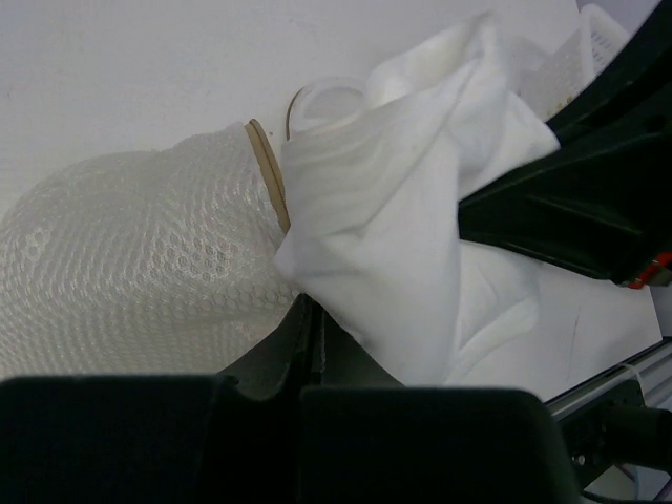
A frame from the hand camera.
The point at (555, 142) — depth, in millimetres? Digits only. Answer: 159
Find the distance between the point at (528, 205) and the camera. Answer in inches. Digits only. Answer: 6.4
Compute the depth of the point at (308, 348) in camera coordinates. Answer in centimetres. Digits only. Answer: 9.5
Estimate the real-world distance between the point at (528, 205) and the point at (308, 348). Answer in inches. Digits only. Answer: 4.5
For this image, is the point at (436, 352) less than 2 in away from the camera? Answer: no
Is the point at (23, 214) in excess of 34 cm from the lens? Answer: no
